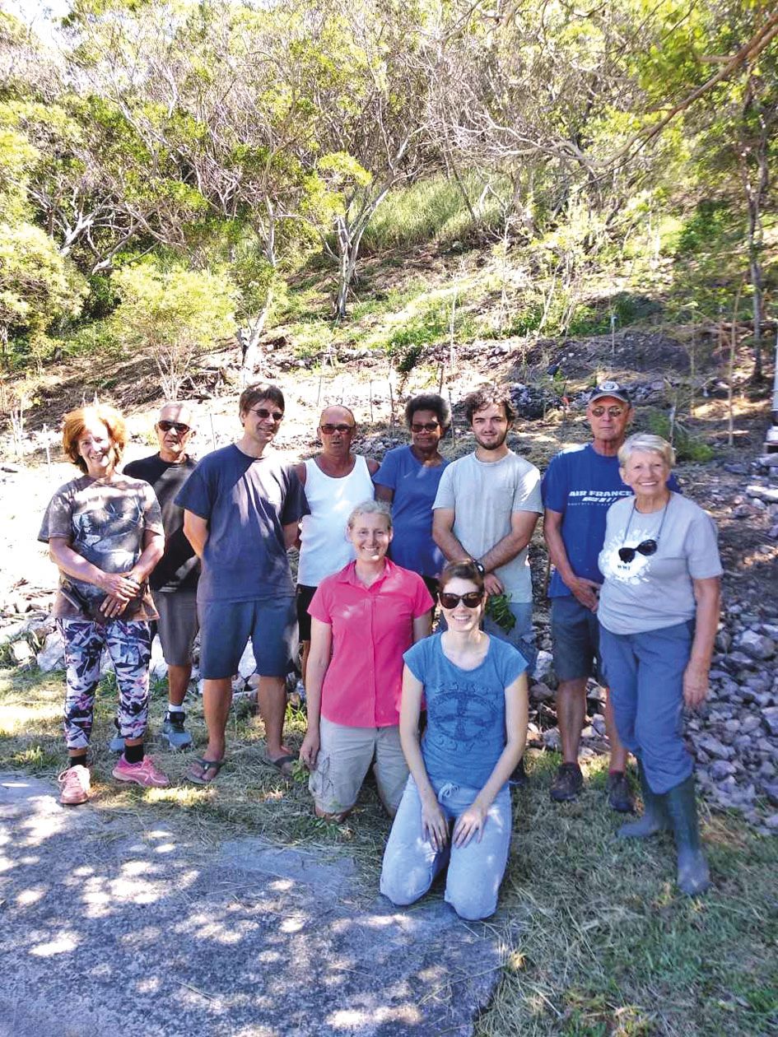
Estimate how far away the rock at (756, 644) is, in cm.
457.0
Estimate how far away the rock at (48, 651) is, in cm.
549.6
